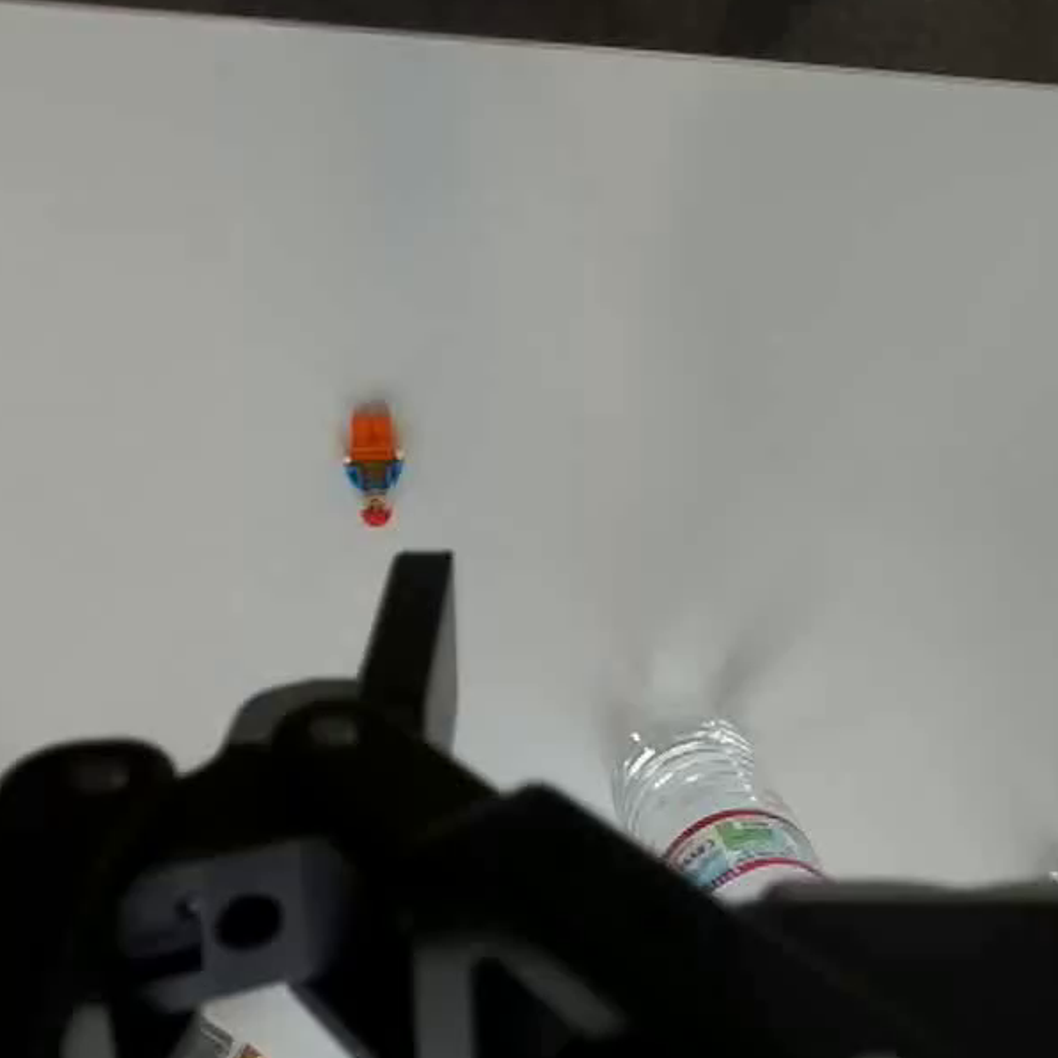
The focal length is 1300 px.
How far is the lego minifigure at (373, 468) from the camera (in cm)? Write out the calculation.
Actual size ≈ 5.0 cm
Edge pixels: (373, 402), (373, 526)
Size in pixels = 526 - 402 = 124 px
Depth = focal length * actual size / size in pixels = 1300 * 5.0 / 124 = 52.4 cm
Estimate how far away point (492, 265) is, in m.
0.51
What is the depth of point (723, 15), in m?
1.27
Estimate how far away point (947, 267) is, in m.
0.54
